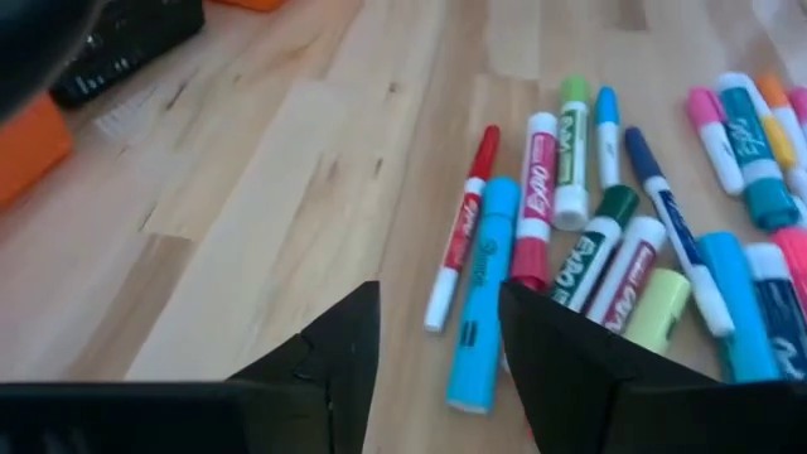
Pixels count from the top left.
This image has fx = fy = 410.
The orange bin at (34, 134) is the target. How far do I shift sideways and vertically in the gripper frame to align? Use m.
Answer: Left by 0.226 meters and up by 0.028 meters
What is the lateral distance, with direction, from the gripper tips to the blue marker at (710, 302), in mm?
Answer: Right by 122 millimeters
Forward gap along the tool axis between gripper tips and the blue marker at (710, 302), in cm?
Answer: 5.9 centimeters
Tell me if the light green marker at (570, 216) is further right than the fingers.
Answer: Yes
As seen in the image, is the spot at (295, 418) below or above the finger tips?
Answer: Below
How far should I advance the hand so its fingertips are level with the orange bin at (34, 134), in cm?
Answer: 14.2 centimeters
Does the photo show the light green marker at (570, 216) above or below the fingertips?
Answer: Above
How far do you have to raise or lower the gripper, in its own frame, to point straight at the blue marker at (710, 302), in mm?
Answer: Down by 34 millimeters
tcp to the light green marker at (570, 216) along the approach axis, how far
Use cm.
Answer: 10.2 centimeters
